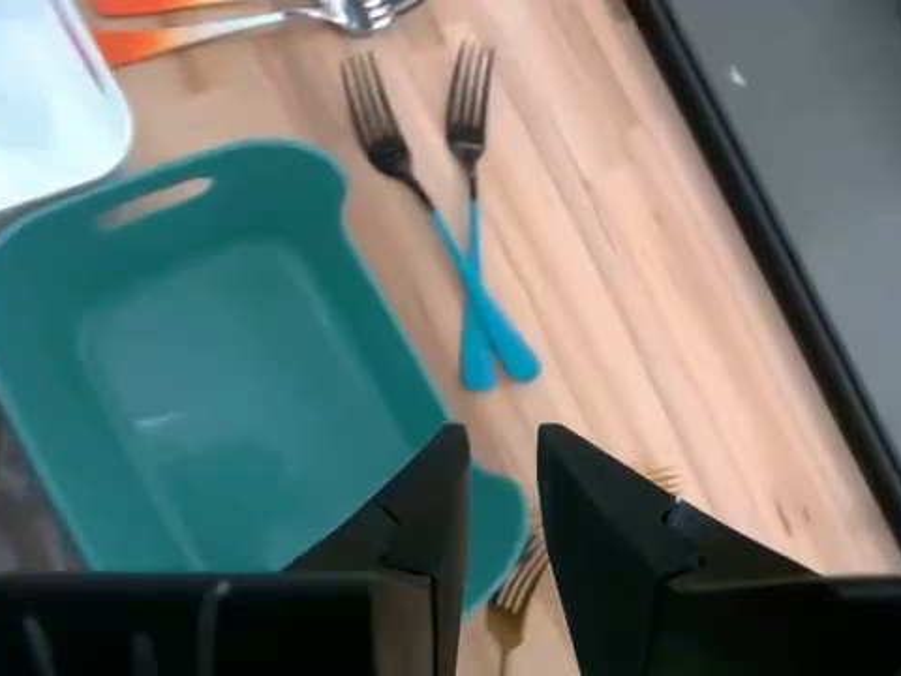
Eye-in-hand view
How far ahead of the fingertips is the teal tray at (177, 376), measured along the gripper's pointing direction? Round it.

16 centimeters

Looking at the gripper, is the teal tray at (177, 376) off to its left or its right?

left

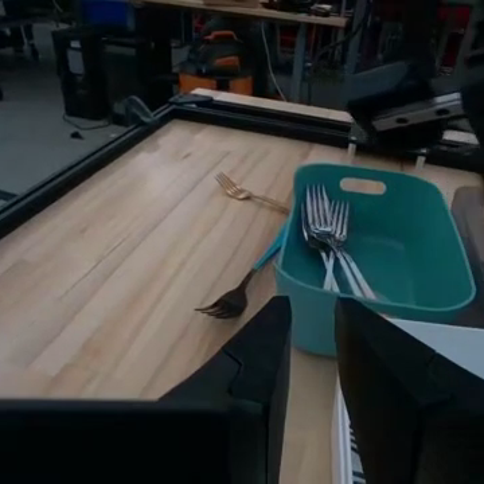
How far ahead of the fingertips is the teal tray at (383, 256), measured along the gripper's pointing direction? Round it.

34 centimeters

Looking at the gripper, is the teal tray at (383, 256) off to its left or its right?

right

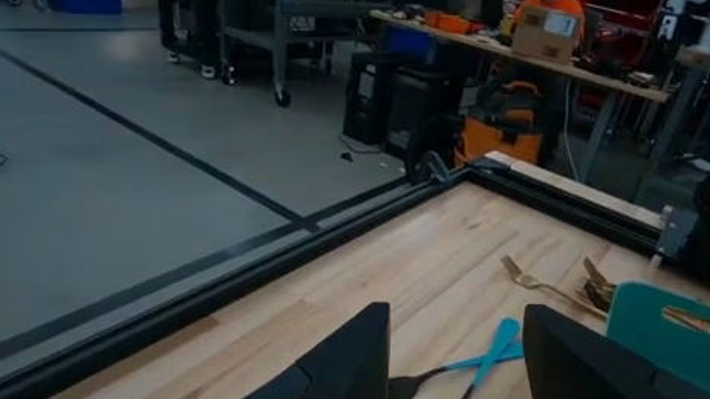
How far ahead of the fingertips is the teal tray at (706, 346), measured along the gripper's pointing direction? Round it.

30 centimeters

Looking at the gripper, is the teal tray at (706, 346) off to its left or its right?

right

